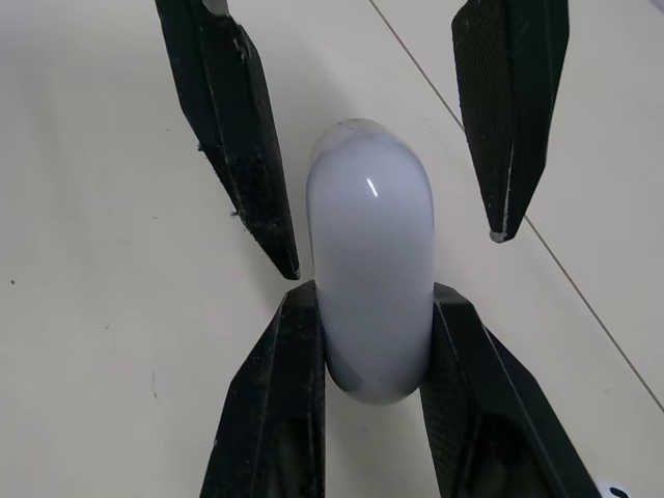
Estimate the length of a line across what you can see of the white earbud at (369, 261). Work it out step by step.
Physical span ≈ 2.2 cm
Edge pixels: (314, 265), (433, 257)
Span in the image = sqrt((433 - 314)^2 + (265 - 257)^2) = 119 px
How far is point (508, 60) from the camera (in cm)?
7.8
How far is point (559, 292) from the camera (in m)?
0.23
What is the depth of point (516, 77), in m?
0.08
